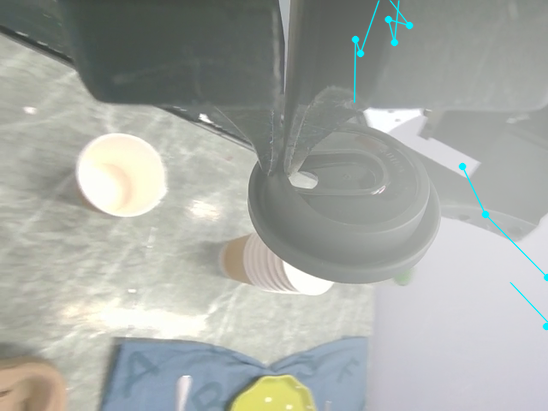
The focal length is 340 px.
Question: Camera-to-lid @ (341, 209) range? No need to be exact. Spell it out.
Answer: fourteen centimetres

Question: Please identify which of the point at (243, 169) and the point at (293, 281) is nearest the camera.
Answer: the point at (293, 281)

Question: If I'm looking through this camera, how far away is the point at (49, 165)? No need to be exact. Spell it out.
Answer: thirty-nine centimetres

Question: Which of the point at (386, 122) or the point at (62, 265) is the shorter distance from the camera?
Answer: the point at (62, 265)

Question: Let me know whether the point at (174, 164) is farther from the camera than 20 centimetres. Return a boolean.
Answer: true

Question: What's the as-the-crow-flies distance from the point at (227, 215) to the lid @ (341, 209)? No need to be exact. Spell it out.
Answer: forty centimetres

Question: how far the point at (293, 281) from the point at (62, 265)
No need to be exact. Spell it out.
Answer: twenty-six centimetres

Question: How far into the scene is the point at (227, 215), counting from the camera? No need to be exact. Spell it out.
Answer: fifty-three centimetres

